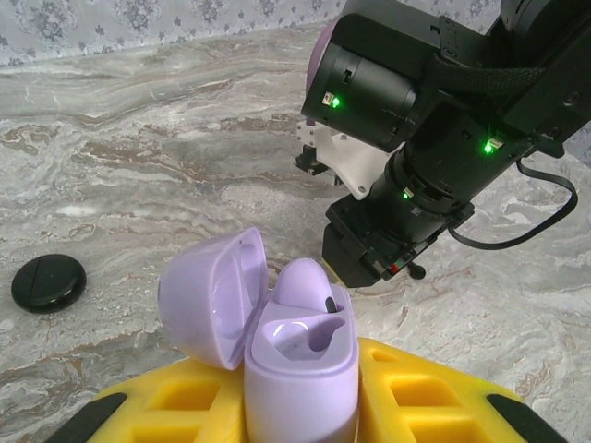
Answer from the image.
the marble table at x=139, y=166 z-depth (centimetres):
38.9
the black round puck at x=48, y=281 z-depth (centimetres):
27.5
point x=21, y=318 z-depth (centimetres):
27.3
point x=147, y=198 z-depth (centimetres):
36.5
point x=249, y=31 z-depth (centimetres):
64.9
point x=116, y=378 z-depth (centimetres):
26.2
